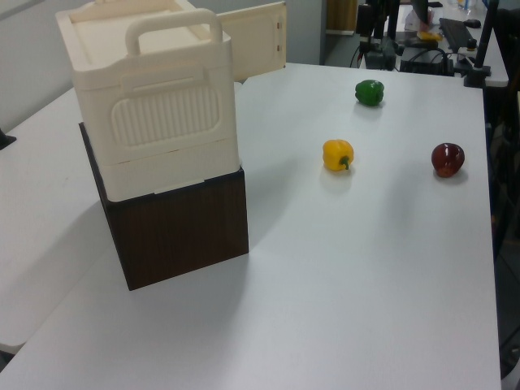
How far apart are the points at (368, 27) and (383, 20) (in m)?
0.117
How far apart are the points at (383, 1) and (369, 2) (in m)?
0.053
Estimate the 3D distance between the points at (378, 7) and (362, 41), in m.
0.073
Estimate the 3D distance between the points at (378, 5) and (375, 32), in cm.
10.2
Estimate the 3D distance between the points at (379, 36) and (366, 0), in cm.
13.1
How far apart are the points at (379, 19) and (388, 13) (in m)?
0.026
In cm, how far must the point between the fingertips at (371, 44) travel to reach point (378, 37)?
4.3
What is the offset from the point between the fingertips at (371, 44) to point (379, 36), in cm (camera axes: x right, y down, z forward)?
2.5, -2.5, 2.6
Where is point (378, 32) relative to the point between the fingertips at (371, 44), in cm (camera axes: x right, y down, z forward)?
2.0, -3.3, 2.3
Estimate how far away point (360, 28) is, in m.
1.048
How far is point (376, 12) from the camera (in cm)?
104.9
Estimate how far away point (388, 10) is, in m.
1.122
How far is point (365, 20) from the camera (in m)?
1.025
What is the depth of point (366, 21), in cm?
102.5
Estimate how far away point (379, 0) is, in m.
1.052
